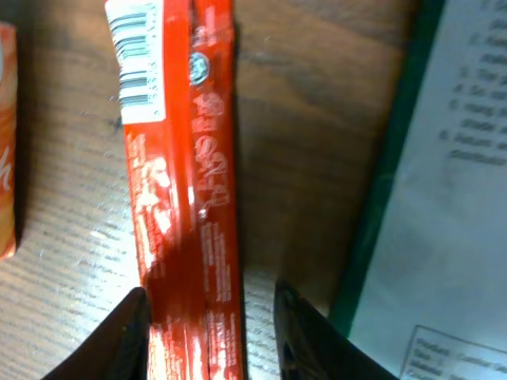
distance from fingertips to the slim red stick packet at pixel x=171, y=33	7.5 cm
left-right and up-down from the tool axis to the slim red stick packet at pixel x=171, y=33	left by 0.8 cm / up by 7.1 cm
